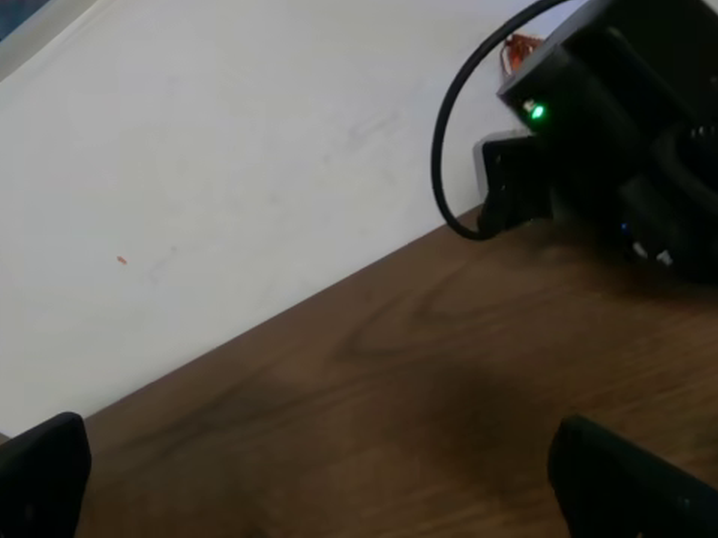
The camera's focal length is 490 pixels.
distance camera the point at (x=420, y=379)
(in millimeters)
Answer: 436 mm
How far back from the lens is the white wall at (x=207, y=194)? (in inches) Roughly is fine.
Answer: 18 in
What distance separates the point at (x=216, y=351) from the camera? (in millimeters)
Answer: 590 mm
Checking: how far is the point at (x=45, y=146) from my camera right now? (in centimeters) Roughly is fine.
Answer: 40 cm
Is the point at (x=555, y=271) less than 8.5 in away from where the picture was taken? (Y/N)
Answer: N
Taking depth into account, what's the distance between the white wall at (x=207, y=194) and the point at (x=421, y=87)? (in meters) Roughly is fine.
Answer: 0.22 m
